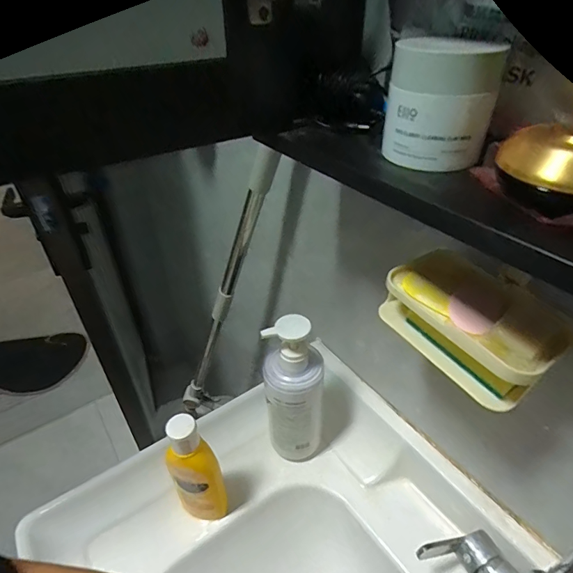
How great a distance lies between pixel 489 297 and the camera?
327 mm

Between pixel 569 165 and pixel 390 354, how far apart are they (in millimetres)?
377

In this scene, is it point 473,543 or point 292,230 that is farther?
point 292,230

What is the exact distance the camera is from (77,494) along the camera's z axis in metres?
0.522

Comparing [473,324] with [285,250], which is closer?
[473,324]

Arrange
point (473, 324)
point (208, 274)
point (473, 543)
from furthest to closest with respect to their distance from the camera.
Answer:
point (208, 274)
point (473, 543)
point (473, 324)

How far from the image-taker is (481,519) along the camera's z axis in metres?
0.473

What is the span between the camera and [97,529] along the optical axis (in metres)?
0.507

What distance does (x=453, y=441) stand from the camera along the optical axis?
49.8 cm

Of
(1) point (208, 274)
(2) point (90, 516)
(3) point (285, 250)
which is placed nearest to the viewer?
(2) point (90, 516)

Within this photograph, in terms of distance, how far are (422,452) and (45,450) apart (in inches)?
57.75

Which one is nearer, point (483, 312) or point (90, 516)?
point (483, 312)

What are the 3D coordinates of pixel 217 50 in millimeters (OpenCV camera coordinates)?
(-50, -172, 293)

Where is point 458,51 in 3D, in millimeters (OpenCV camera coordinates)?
(110, -151, 259)

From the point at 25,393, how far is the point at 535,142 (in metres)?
2.074

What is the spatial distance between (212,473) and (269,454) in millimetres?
157

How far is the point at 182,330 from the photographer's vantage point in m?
1.418

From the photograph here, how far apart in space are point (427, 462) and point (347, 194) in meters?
0.374

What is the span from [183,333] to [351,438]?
961mm

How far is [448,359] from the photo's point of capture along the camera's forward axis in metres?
0.323

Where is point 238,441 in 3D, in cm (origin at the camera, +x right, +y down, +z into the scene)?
(-7.3, 23.3, 59.8)

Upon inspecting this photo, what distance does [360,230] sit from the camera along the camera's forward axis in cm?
52.8

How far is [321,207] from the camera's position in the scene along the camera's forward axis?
544 mm
